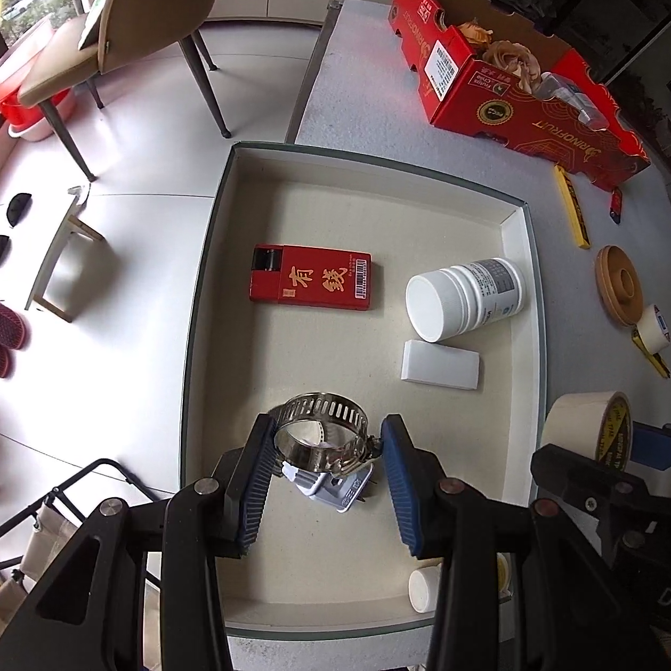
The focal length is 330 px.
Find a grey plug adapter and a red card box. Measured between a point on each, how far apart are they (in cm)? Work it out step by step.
Grey plug adapter: at (337, 487), depth ~ 15.3 cm
Red card box: at (311, 278), depth ~ 18.0 cm
Gap in the image plane ~ 10.9 cm
Depth gap = 18.0 - 15.3 = 2.7 cm
Straight-line distance = sqrt(gap in the image plane**2 + depth gap**2) = sqrt(10.9**2 + 2.7**2) = 11.2 cm
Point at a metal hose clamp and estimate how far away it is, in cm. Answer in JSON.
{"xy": [321, 431], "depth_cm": 12.6}
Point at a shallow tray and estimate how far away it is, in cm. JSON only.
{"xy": [213, 235], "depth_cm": 15.7}
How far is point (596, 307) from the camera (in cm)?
23.9
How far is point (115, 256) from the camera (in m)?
0.689
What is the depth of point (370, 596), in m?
0.167
